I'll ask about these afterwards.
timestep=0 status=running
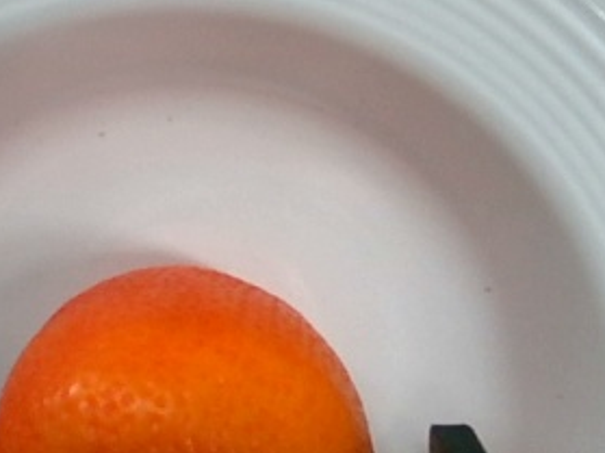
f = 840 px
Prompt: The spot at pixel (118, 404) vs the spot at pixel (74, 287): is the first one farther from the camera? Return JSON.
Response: {"value": false}

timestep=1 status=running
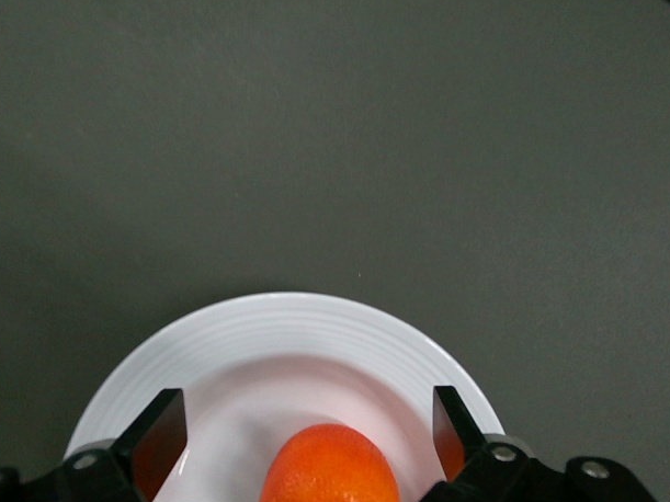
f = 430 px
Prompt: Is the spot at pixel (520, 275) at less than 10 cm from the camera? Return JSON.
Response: {"value": false}

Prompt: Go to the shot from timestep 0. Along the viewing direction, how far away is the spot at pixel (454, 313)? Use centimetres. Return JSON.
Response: {"value_cm": 16.9}

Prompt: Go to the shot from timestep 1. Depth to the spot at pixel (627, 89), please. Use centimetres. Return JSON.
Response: {"value_cm": 23.8}

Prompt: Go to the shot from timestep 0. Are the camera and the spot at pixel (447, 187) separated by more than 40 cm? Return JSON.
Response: {"value": false}

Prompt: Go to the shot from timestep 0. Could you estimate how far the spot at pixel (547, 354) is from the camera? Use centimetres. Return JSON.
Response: {"value_cm": 16.1}

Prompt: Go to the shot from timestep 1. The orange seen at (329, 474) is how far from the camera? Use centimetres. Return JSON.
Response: {"value_cm": 17.1}

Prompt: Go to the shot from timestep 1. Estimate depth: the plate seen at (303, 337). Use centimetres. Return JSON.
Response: {"value_cm": 20.4}

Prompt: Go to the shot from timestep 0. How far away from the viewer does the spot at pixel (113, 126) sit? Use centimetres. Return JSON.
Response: {"value_cm": 15.4}

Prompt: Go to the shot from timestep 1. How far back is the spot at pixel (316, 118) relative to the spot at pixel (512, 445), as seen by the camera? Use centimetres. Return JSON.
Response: {"value_cm": 13.1}

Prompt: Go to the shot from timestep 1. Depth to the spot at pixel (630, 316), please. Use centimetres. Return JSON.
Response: {"value_cm": 23.5}

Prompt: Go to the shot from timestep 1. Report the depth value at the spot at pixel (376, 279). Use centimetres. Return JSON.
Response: {"value_cm": 23.5}

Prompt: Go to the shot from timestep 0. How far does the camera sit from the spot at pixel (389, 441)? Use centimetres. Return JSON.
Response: {"value_cm": 17.5}

